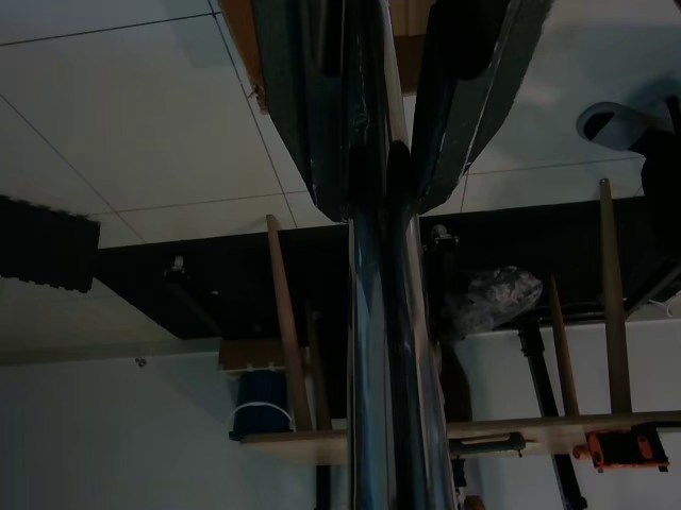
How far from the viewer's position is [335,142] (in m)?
0.078

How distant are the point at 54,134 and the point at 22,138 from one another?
8.7 cm

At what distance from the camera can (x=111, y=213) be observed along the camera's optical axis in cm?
129.8

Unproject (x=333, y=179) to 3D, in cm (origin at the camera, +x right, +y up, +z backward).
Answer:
(-0.2, 1.7, -8.9)

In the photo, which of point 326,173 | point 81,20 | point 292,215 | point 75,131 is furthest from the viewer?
point 292,215

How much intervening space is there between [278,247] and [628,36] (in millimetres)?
971

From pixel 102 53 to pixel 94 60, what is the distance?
0.029m

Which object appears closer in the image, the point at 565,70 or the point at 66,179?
the point at 565,70

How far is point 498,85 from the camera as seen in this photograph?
0.067 meters

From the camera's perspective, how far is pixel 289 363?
113.9 centimetres

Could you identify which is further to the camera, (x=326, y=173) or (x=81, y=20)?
(x=81, y=20)

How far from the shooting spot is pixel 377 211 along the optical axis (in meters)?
0.090

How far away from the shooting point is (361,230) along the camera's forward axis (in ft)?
0.301

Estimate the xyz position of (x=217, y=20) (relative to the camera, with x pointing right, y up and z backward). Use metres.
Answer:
(-0.238, 0.455, -0.807)

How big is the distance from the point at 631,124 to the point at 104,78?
118.8cm

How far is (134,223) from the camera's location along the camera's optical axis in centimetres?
134.8

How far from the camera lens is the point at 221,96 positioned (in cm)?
94.5

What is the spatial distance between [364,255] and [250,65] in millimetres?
727

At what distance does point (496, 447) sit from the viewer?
3.198ft

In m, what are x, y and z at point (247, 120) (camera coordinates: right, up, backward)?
(-0.224, 0.328, -1.004)

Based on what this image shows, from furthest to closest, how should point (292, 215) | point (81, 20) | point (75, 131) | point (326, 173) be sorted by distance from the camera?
point (292, 215), point (75, 131), point (81, 20), point (326, 173)

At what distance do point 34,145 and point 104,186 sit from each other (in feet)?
0.620

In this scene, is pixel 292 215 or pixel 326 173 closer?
pixel 326 173
